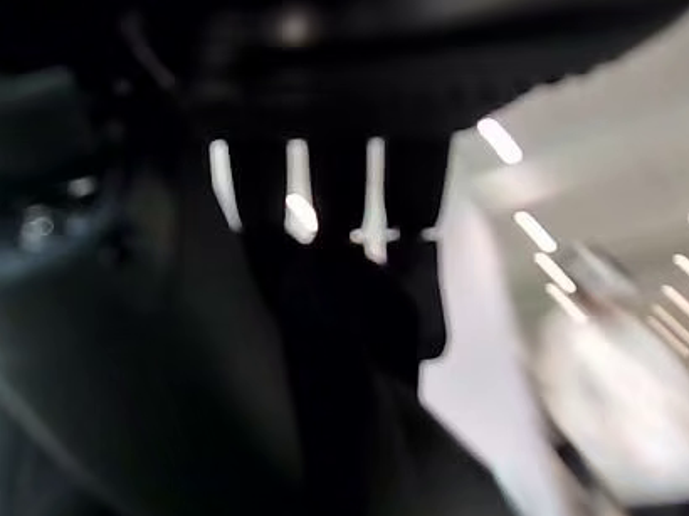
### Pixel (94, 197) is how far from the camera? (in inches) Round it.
2in.

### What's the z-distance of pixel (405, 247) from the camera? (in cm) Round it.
14cm.

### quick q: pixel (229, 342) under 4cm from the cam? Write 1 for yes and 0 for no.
0

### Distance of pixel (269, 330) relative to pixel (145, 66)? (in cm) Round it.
4cm.

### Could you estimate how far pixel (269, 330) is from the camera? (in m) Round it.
0.08m.

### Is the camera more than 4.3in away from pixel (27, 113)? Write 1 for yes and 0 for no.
0

